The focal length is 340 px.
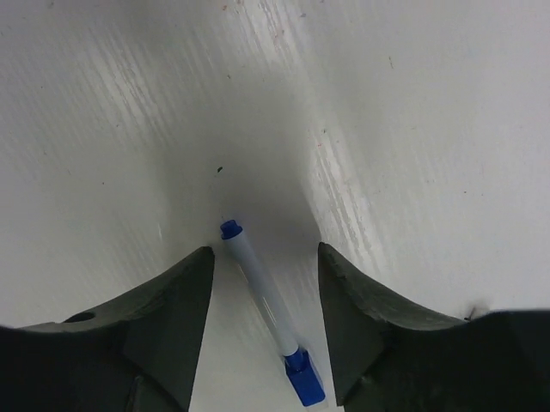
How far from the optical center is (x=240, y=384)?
0.576 feet

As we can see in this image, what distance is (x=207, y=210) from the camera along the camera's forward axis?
0.143 m

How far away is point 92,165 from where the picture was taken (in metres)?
0.133

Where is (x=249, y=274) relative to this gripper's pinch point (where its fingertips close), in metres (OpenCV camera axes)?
(-0.007, 0.010, 0.004)

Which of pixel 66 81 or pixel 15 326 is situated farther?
pixel 15 326

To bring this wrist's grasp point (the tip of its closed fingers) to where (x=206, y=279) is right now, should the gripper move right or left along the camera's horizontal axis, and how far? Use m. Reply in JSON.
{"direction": "left", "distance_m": 0.021}

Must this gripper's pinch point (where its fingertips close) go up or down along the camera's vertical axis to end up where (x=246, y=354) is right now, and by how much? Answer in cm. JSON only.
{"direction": "down", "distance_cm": 5.4}

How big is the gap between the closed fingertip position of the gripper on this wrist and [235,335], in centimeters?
4.8

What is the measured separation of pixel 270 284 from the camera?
15.7 cm

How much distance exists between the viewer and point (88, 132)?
0.129 meters

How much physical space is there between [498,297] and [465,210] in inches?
2.17

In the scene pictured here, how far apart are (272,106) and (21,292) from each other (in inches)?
5.35

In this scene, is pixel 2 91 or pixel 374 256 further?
pixel 374 256

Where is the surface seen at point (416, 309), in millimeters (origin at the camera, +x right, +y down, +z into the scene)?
(32, 24, 78)

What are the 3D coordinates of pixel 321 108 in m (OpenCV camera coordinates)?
(0.018, -0.039, 0.133)

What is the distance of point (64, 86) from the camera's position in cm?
12.3

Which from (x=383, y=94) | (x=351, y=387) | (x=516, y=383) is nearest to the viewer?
(x=516, y=383)

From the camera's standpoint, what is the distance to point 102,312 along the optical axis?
7.8 centimetres

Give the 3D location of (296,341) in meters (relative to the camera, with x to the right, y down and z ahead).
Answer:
(0.010, 0.067, 0.169)

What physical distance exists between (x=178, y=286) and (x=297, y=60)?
91 millimetres

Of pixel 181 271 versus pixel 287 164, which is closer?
pixel 181 271

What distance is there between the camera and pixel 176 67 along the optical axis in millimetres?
124

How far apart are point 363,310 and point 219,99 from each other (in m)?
0.093

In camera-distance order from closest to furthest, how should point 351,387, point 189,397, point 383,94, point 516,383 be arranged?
point 516,383 → point 351,387 → point 189,397 → point 383,94

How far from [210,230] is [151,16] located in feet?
0.273

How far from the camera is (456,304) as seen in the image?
17.1cm
